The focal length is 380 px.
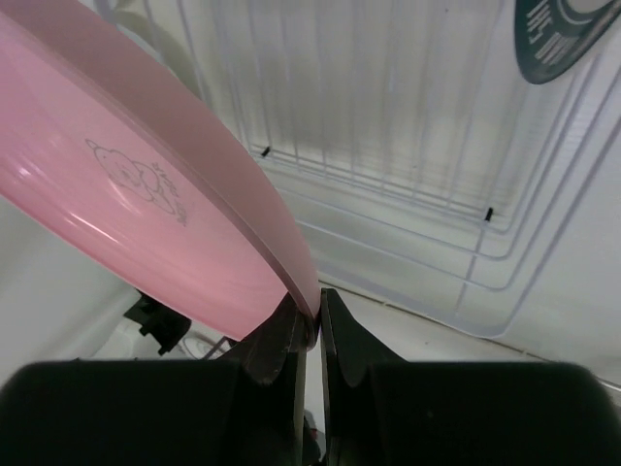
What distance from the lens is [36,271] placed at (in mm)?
769

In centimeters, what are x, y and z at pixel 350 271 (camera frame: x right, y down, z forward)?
(4.2, 4.3, 48.6)

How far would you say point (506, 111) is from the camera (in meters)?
0.273

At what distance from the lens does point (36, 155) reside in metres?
0.170

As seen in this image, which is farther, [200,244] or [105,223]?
[105,223]

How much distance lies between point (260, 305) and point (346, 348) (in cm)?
10.9

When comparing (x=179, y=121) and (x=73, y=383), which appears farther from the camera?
(x=179, y=121)

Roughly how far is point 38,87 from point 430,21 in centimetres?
23.8

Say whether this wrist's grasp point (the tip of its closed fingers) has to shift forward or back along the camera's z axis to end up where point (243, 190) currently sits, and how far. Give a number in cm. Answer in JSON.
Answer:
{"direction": "back", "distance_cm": 5.5}

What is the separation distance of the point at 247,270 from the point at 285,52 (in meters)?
0.235

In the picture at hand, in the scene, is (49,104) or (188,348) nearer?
(49,104)

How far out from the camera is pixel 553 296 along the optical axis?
35.8cm

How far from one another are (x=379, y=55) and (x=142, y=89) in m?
0.255

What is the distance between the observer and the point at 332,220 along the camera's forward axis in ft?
1.454

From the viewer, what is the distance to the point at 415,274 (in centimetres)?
43.1

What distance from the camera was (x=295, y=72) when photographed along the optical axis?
0.340 m

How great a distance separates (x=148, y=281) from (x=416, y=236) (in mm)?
257

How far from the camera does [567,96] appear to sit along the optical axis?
0.816 feet

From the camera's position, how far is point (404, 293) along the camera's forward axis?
463 millimetres

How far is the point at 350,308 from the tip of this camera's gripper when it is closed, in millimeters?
400

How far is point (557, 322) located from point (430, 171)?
203 mm

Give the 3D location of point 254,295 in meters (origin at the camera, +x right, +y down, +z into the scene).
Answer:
(-0.031, 0.028, 0.186)

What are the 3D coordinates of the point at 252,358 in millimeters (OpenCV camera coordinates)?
(-13, 25, 78)

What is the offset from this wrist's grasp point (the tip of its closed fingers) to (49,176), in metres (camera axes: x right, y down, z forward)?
(-0.127, -0.051, 0.034)

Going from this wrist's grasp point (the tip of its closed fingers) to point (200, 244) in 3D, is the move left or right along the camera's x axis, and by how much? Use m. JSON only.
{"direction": "left", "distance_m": 0.052}

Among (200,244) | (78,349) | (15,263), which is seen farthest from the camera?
(78,349)

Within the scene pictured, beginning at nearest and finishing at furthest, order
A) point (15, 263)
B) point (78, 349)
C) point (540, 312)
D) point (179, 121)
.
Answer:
point (179, 121), point (540, 312), point (15, 263), point (78, 349)
